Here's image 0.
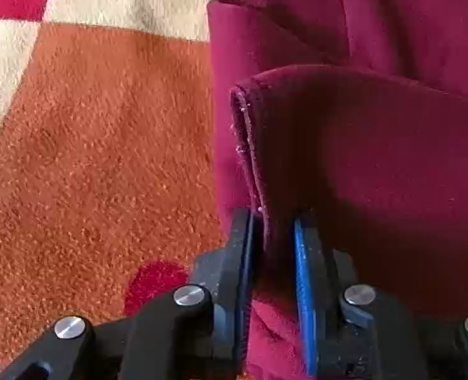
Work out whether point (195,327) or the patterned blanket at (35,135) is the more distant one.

the patterned blanket at (35,135)

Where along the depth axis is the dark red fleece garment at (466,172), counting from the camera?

13.1cm

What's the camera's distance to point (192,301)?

8.0cm

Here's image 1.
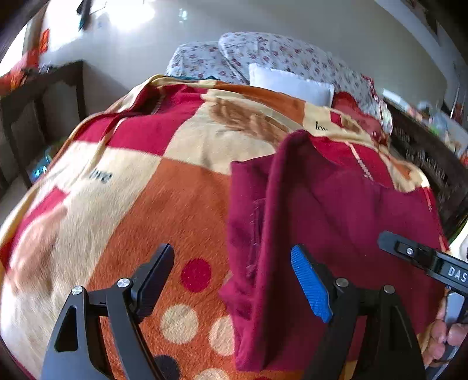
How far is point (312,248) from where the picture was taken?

14.5cm

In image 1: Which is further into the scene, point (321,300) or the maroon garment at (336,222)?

the maroon garment at (336,222)

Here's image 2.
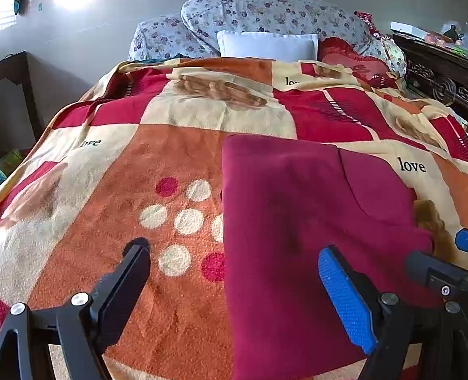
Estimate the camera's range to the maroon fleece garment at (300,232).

18.8cm

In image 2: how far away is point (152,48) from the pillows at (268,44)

48.4cm

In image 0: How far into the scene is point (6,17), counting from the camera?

17.2cm

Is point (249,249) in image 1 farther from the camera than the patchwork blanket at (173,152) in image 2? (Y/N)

N

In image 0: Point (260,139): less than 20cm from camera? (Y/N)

Y

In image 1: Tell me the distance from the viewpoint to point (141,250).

14.6cm

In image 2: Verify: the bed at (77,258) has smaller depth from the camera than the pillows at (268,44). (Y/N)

Y

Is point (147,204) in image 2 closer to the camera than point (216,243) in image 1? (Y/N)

N

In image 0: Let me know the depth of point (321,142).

12.3cm

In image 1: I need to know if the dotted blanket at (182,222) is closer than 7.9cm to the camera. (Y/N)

N

